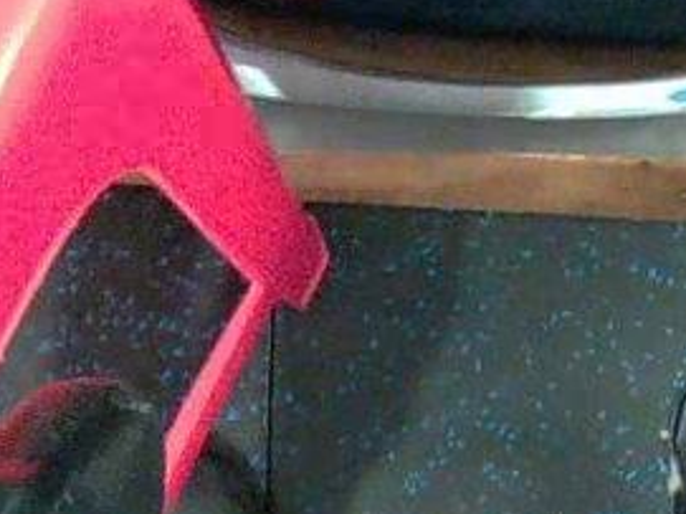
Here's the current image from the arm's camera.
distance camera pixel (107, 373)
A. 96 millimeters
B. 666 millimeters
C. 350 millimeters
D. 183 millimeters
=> B.
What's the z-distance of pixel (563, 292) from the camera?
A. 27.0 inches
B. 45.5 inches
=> A.
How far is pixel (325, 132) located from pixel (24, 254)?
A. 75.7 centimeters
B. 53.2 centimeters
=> B.
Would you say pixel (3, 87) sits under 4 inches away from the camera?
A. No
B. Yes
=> A.
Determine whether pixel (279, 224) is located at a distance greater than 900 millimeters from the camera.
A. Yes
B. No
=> B.
